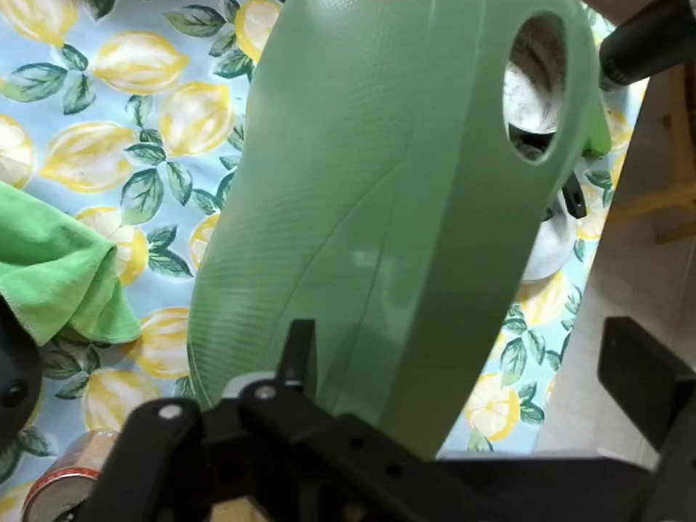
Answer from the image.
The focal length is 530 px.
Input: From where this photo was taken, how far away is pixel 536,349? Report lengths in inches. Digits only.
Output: 25.8
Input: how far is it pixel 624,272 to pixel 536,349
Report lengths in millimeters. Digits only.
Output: 1113
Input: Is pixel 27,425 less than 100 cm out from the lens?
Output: yes
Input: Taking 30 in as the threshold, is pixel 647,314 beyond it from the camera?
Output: yes
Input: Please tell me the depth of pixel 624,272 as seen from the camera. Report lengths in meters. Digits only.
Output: 1.587
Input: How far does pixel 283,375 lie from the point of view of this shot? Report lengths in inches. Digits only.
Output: 4.8
